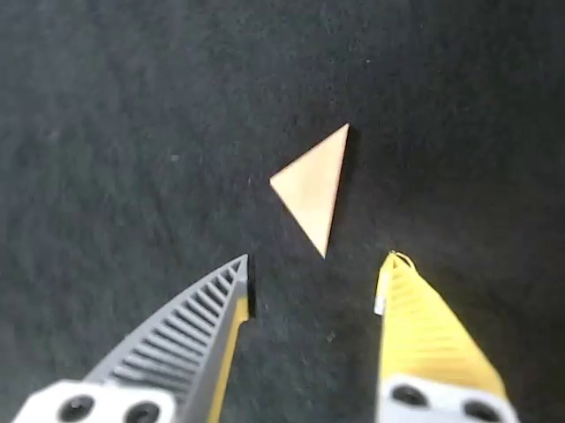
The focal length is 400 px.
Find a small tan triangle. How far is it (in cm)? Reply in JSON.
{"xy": [313, 187], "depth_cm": 14.7}
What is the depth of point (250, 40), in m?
0.144
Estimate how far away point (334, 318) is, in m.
0.156
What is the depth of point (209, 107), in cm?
15.0
